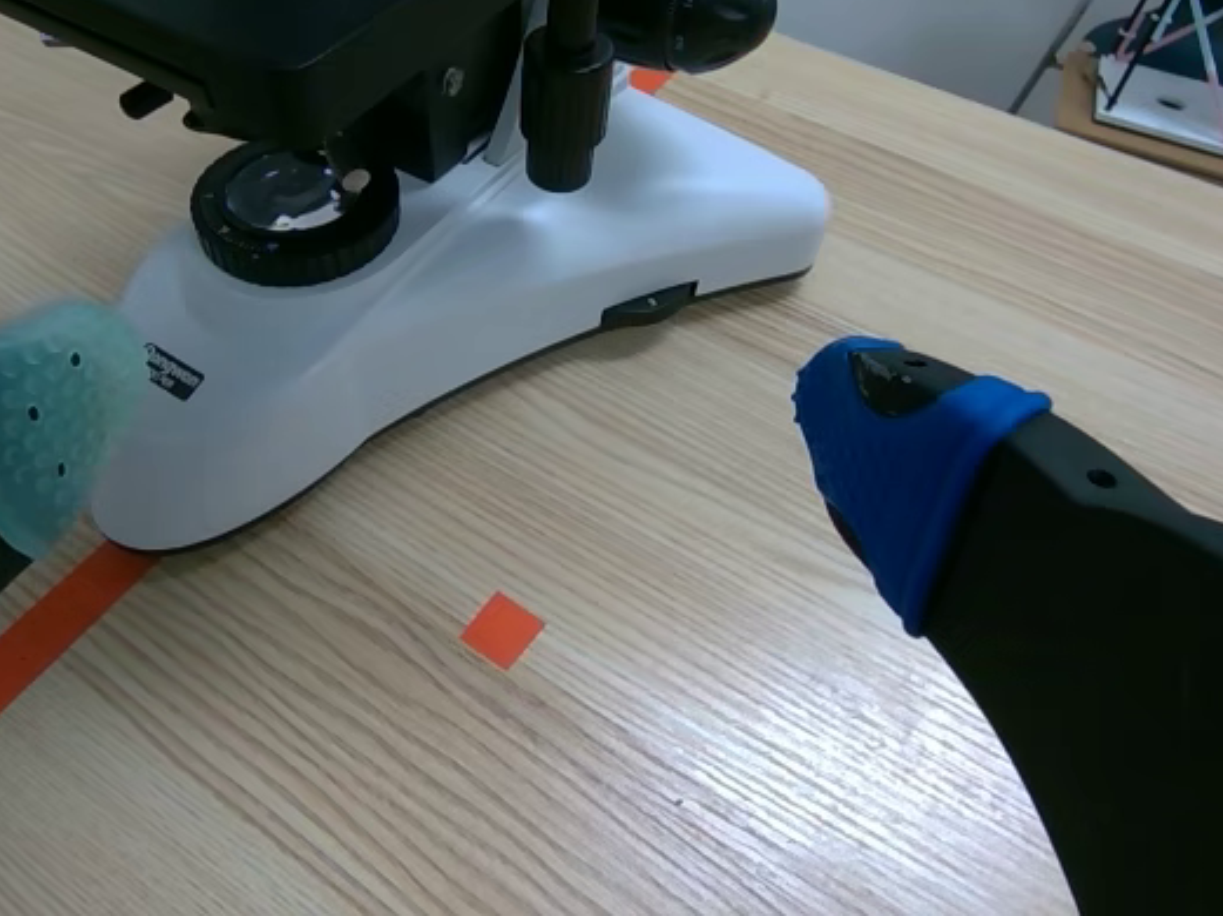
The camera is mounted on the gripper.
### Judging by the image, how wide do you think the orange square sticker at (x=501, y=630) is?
Around 1.9 centimeters

